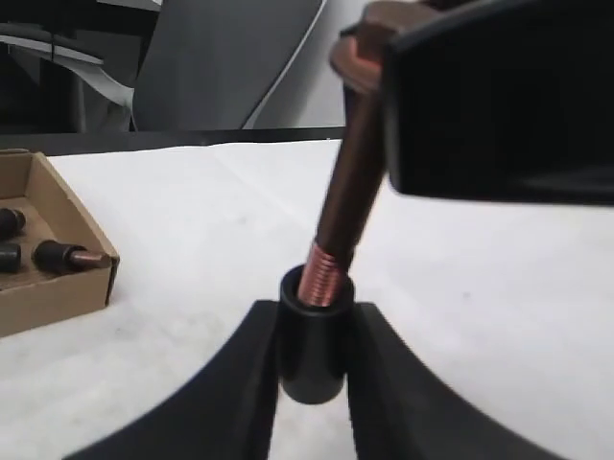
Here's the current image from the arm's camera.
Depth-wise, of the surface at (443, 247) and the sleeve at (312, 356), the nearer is the sleeve at (312, 356).
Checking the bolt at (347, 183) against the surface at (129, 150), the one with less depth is the bolt at (347, 183).
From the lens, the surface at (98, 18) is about 114.5 cm away.
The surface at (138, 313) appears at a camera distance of 31.4 cm.
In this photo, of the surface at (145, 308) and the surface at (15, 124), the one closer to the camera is the surface at (145, 308).
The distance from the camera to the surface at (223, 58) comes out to 93.5 cm.
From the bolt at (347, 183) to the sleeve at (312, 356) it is 4.5 cm.
